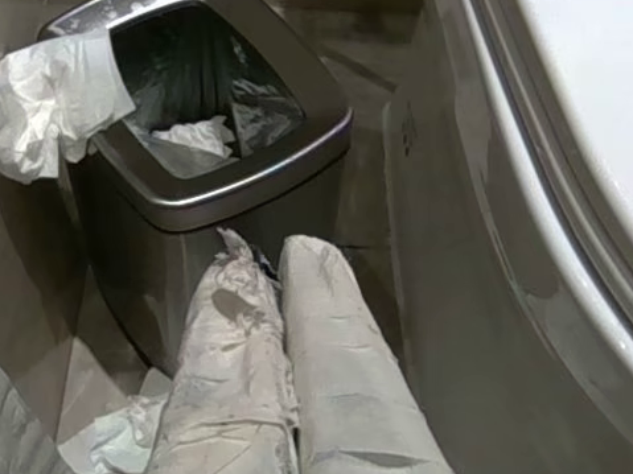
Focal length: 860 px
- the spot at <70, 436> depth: 0.762 meters
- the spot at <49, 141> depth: 0.576 meters
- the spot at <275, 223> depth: 0.624 meters
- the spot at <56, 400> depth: 0.762 meters
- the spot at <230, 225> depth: 0.594 meters
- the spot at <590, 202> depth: 0.400 meters
